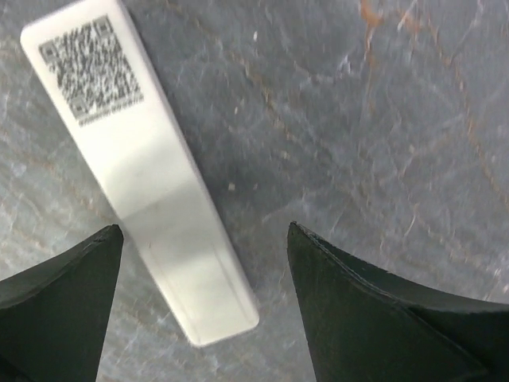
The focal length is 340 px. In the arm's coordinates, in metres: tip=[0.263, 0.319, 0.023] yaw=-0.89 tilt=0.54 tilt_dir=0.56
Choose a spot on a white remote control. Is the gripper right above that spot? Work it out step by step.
White remote control: pixel (83, 45)
Where the gripper would land: (203, 231)
Error right in the image ≈ -0.039 m
Error up in the image ≈ 0.074 m
Image right, in the arm's axes = (cos(yaw), sin(yaw)) = (cos(-0.89), sin(-0.89)) = (0.629, -0.777)
Image up, in the arm's axes = (-sin(yaw), cos(yaw)) = (0.777, 0.629)
Move = error right * image right + error up * image up = -0.039 * (0.629, -0.777) + 0.074 * (0.777, 0.629) = (0.033, 0.077) m
Goal = tip + move = (0.263, 0.319) + (0.033, 0.077) = (0.296, 0.396) m
Length of the move = sqrt(0.033^2 + 0.077^2) = 0.084 m
Lined up (within 0.02 m)? 0.084 >= 0.02, so no
